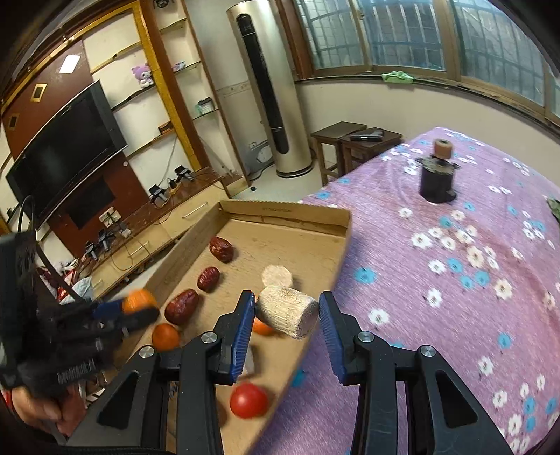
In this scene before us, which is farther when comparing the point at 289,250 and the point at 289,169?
the point at 289,169

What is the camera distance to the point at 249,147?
199.0 cm

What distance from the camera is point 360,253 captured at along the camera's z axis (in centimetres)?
24.6

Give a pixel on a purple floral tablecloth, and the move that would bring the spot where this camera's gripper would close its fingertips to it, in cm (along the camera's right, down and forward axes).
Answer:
(455, 280), offset (18.9, 0.7, 5.4)

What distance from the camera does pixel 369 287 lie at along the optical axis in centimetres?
21.3

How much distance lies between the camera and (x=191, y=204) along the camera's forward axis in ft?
5.060

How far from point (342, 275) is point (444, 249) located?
137mm

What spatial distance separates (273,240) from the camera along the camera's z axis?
0.913ft

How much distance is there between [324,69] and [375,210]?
184.4cm

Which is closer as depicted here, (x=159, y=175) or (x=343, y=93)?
(x=343, y=93)

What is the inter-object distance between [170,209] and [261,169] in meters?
1.110

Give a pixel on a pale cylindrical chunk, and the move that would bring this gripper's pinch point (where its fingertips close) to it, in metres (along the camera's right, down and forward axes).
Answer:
[287, 311], offset (0.000, 0.001, -0.019)

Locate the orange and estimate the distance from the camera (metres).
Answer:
[138, 299], 0.151 metres

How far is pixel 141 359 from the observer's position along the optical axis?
58 mm

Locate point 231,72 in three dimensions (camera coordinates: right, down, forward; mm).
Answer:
(-500, -1545, 1483)

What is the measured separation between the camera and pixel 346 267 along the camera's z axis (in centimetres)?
23.7

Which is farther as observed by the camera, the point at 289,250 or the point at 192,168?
the point at 192,168

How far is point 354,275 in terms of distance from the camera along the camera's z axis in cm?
22.8

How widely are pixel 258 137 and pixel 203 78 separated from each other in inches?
33.10

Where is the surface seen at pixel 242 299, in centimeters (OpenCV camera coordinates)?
(-2.3, 3.1, 11.0)
